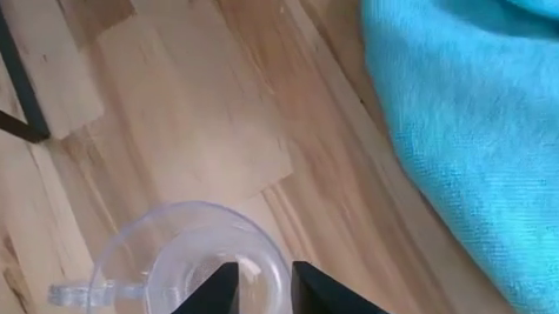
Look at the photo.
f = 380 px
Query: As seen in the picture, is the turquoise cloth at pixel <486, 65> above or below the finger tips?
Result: The turquoise cloth at pixel <486, 65> appears above the finger tips in the picture.
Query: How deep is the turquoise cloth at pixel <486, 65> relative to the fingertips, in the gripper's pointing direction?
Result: Estimated 3.5 in.
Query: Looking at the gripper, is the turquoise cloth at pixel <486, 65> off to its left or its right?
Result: It's right for the turquoise cloth at pixel <486, 65>.
